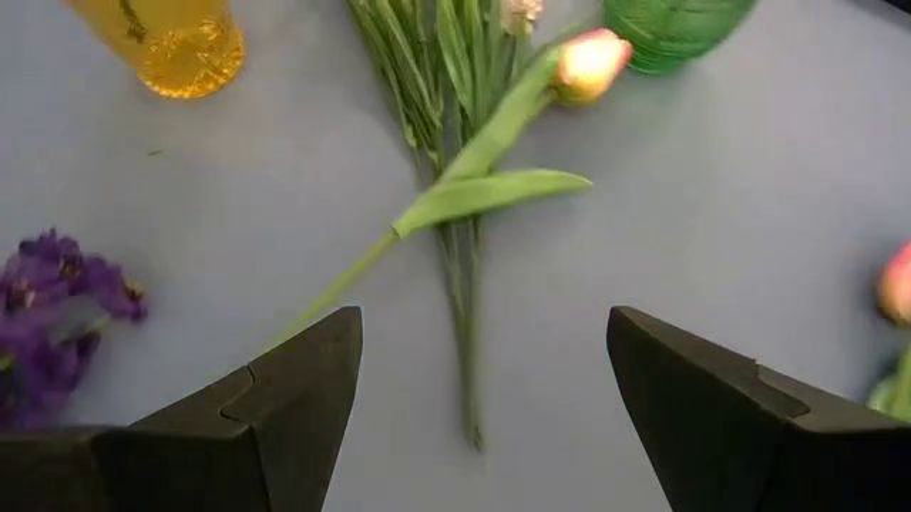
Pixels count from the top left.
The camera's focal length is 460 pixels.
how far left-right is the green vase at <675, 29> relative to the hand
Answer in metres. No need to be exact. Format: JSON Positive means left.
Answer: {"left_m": -0.10}
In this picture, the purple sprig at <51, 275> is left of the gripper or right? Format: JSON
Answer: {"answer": "left"}
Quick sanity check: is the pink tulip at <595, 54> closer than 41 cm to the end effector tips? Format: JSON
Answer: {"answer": true}
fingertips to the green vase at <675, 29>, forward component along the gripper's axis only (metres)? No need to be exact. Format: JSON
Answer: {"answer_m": 0.15}
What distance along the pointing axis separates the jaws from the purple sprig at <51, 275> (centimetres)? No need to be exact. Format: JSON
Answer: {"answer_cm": 7}
